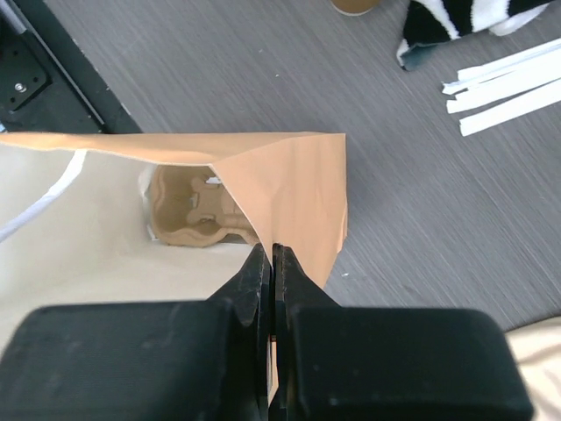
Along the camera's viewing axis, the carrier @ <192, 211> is 37.7 centimetres out.
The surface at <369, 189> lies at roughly 40.7 centimetres from the camera.
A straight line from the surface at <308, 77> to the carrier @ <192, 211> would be 20.5 centimetres long.
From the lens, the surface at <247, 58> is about 40.5 centimetres away.
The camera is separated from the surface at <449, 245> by 40.5 centimetres.
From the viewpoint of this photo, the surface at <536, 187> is 39.0 centimetres away.
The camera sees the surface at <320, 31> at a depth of 39.4 centimetres.
